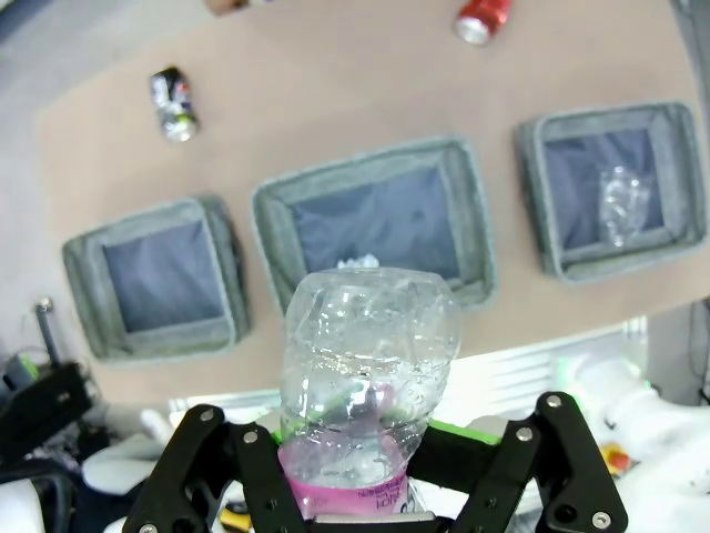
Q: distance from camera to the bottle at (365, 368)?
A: 100 millimetres.
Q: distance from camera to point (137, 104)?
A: 559 millimetres.
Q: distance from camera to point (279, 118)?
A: 547 millimetres.
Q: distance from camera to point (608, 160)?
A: 504 millimetres.
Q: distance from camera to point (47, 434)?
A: 1284 millimetres.
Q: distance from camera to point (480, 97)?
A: 514 millimetres.
